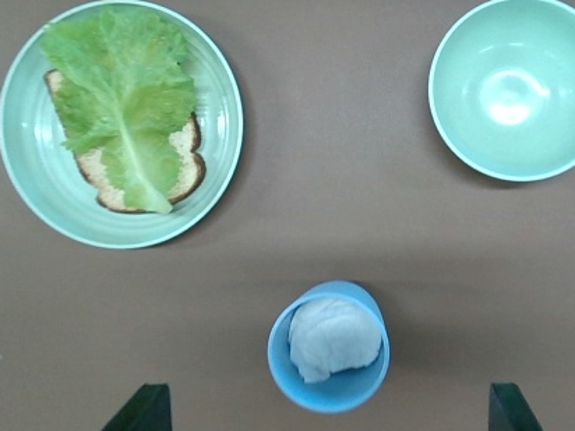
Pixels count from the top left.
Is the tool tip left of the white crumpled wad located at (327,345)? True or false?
false
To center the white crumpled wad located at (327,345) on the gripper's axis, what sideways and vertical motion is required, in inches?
left by 0.7 / down by 2.6
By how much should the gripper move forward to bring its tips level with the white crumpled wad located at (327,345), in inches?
8.4
